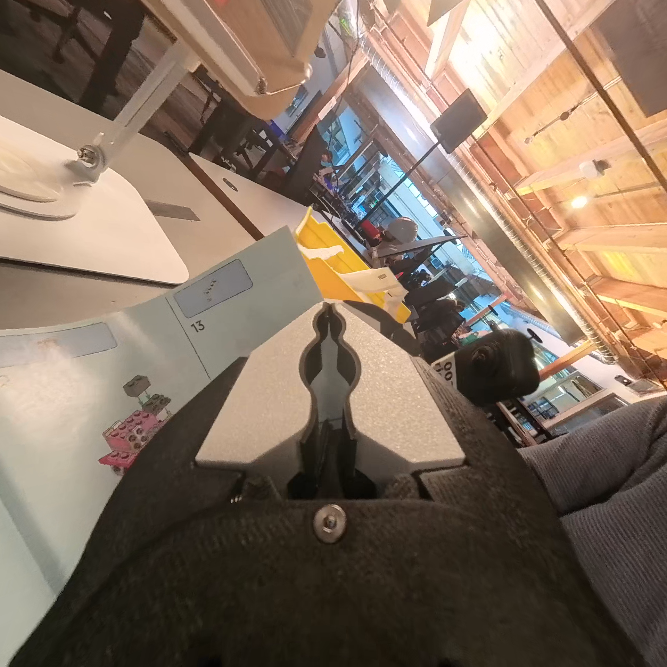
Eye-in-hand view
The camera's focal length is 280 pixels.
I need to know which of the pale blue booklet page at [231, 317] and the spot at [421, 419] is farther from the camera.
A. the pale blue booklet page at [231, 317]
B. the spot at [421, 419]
A

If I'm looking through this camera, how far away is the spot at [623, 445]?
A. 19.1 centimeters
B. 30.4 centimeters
B

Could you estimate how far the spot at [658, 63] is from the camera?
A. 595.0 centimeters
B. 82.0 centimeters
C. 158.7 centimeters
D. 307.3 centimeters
C

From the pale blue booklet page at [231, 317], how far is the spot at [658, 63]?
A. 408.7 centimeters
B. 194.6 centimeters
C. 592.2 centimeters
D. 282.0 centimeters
D

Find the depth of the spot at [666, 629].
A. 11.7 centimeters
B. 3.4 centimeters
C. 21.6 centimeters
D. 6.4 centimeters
C

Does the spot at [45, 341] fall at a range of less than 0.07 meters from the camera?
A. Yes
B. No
B

